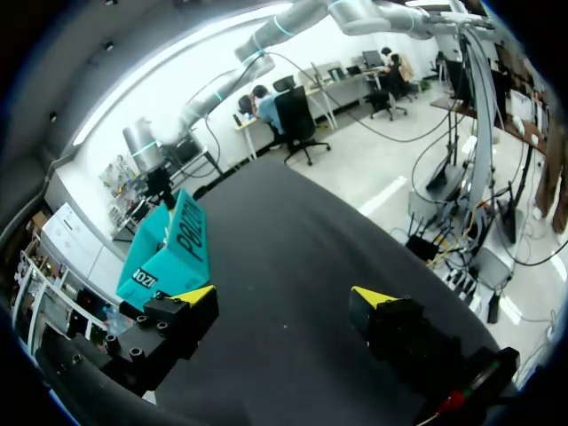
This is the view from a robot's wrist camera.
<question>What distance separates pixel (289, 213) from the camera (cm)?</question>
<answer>51.1 cm</answer>
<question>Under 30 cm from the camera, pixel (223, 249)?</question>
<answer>no</answer>
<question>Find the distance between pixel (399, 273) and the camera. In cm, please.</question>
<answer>26.6 cm</answer>
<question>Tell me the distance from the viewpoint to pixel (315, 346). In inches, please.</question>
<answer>9.6 in</answer>
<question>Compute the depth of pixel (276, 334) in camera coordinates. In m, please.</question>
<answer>0.287 m</answer>
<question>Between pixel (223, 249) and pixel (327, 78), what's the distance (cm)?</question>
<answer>373.4 cm</answer>
